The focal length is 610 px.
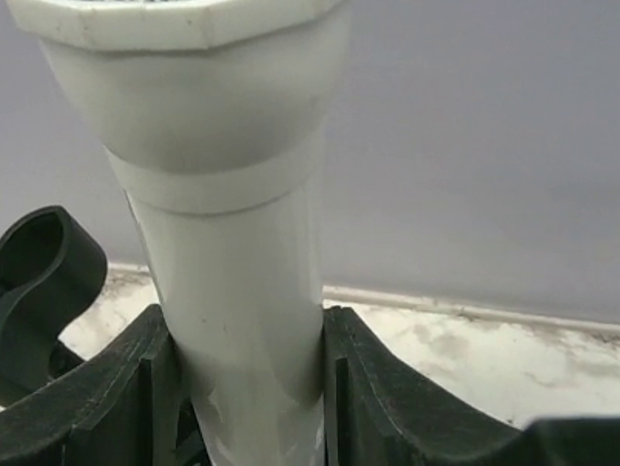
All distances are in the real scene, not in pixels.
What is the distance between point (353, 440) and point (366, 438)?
1.2 cm

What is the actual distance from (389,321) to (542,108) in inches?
8.98

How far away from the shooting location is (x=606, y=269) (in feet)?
1.42

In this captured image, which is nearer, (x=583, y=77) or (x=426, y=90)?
(x=583, y=77)

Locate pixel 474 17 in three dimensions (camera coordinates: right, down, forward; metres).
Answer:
(0.078, -0.102, 0.292)

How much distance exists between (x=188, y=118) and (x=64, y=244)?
0.785 ft

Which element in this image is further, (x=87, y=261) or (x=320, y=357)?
(x=87, y=261)

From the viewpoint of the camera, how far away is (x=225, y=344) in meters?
0.11

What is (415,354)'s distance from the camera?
480mm

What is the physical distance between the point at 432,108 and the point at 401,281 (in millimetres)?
197

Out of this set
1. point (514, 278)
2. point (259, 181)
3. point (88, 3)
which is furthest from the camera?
point (514, 278)

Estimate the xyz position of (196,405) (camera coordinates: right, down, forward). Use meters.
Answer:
(-0.026, 0.039, 0.136)

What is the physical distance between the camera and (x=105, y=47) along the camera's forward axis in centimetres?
6.9

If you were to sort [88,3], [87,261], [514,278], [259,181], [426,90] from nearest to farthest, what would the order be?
[88,3], [259,181], [87,261], [426,90], [514,278]

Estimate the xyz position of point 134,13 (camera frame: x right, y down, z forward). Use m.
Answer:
(-0.019, -0.024, 0.066)

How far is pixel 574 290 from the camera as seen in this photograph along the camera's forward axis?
46.2cm

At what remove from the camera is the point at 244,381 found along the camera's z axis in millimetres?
121

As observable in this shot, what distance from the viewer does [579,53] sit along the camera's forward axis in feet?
0.97

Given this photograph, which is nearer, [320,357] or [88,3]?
[88,3]

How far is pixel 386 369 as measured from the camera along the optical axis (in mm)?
99

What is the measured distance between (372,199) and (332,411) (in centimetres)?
31.7

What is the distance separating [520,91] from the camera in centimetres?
32.2

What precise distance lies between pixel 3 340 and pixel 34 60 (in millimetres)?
197
